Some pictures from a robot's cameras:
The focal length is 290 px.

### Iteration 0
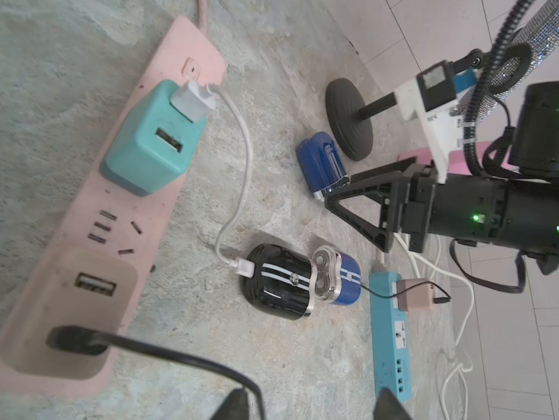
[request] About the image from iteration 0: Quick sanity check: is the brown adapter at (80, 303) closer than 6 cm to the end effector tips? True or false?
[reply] False

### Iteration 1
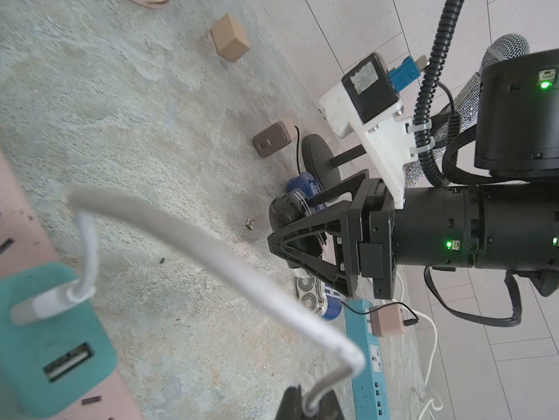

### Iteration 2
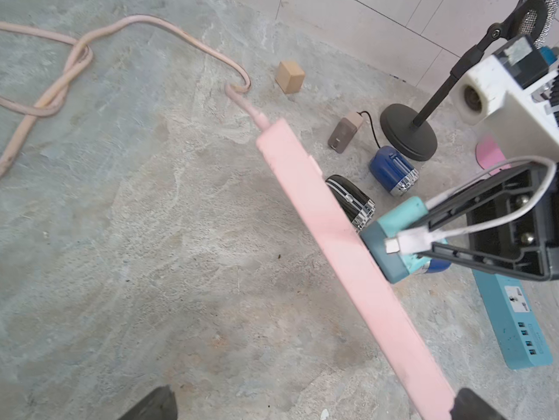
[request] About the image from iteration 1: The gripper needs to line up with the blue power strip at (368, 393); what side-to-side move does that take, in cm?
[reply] 7.3 right

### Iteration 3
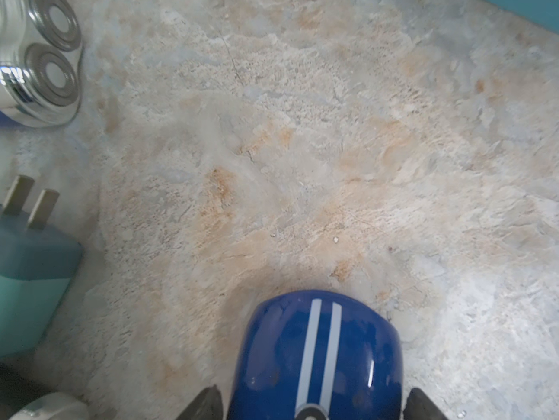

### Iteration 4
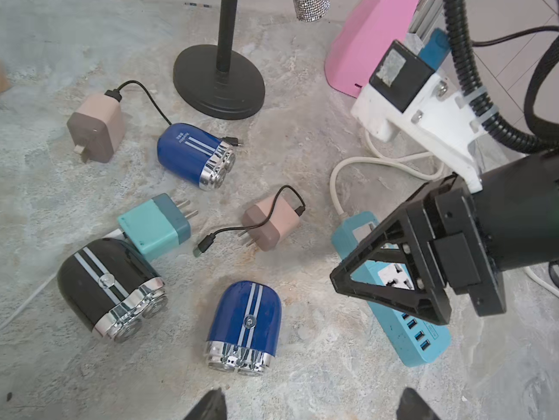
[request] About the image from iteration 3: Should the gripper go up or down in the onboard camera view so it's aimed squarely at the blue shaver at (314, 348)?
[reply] up
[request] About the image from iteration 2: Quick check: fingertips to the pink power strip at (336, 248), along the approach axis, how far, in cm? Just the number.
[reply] 10.9
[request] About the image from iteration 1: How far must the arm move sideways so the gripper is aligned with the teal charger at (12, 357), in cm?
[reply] 8.7 left
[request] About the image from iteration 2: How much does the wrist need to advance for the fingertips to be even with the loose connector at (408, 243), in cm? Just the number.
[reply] 9.8
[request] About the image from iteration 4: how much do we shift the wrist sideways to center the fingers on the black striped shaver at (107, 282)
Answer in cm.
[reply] 15.0 left
